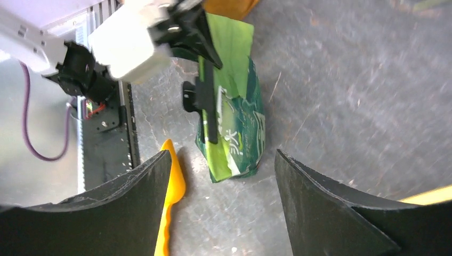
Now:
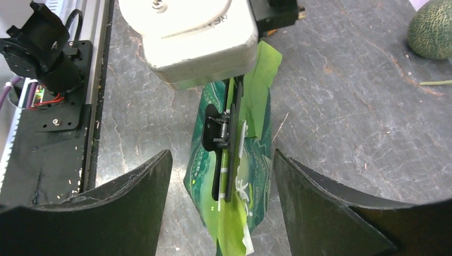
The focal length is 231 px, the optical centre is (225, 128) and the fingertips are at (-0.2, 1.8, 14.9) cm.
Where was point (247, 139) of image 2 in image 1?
[234, 100]
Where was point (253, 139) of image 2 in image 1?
[241, 99]
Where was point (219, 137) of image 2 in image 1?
[196, 101]
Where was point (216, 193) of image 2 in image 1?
[202, 138]
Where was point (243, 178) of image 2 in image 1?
[231, 128]
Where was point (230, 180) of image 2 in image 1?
[214, 129]
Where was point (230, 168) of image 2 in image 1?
[212, 120]
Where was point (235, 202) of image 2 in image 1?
[222, 143]
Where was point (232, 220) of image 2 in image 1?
[221, 155]
